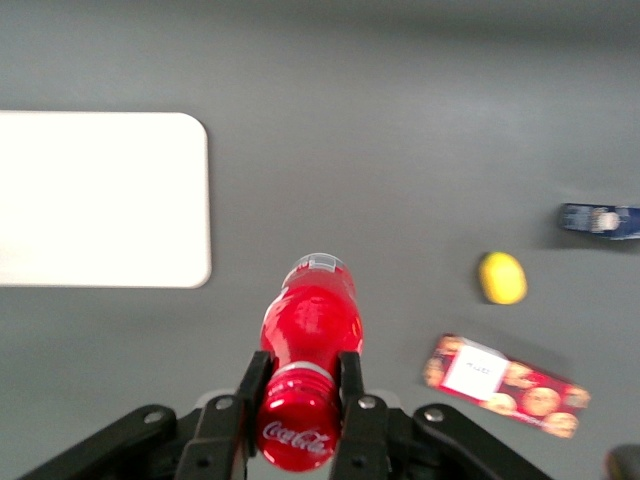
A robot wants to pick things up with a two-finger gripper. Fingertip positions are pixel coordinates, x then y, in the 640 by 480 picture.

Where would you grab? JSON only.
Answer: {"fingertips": [[486, 302], [509, 250]]}

